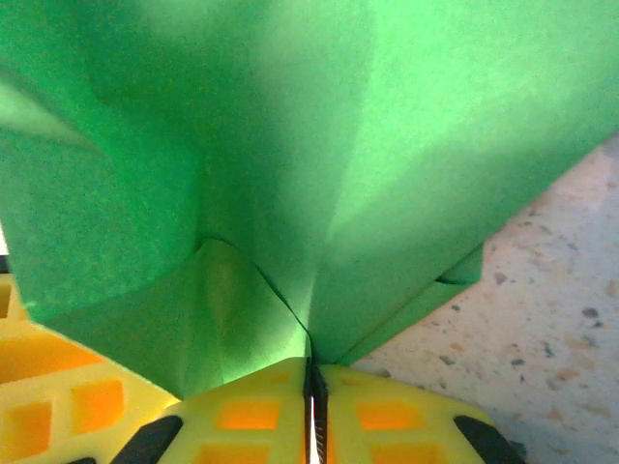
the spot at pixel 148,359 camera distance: 70 millimetres
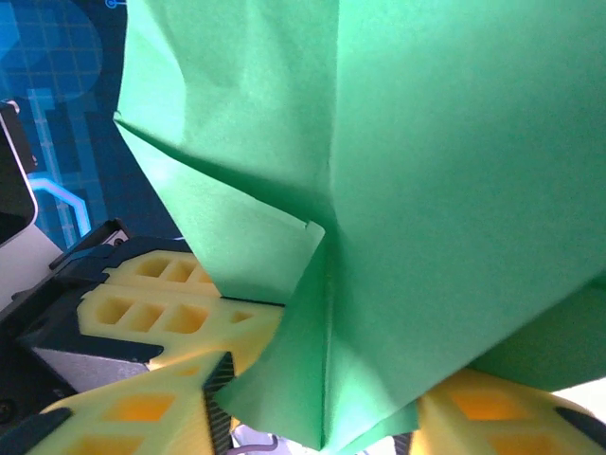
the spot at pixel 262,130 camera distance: 78 millimetres
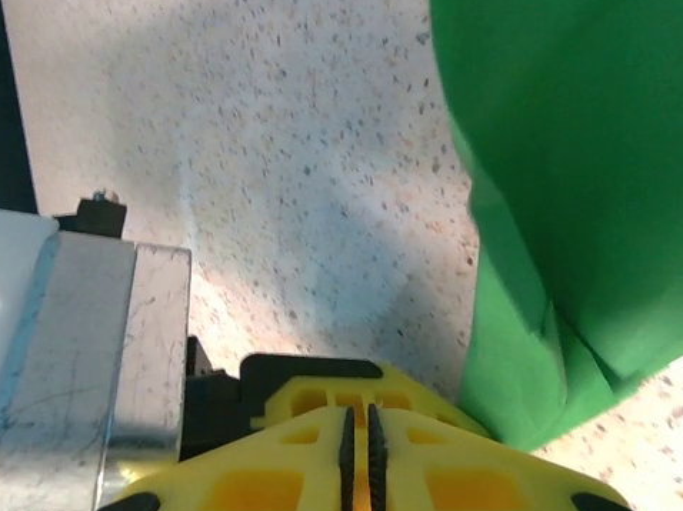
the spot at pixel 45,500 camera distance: 81 millimetres
